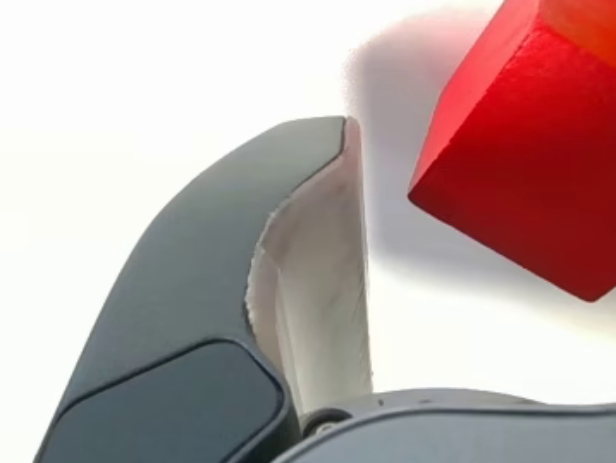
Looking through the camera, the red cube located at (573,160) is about 10.1 cm away.
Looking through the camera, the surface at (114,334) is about 7.9 cm away.
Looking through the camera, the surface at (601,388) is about 18.8 cm away.
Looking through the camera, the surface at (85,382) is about 7.5 cm away.
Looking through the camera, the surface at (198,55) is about 15.9 cm away.
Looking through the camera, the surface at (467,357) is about 19.7 cm away.
